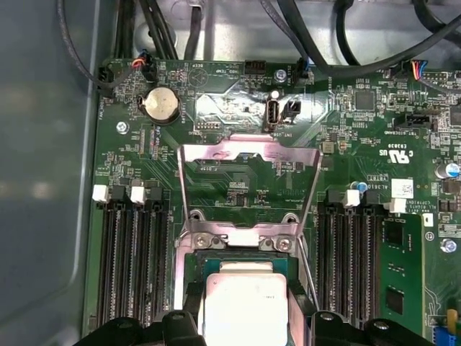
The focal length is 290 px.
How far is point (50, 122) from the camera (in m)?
0.131
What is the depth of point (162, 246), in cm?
16.4
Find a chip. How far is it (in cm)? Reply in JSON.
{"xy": [364, 97], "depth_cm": 17.3}
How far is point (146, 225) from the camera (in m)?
0.164
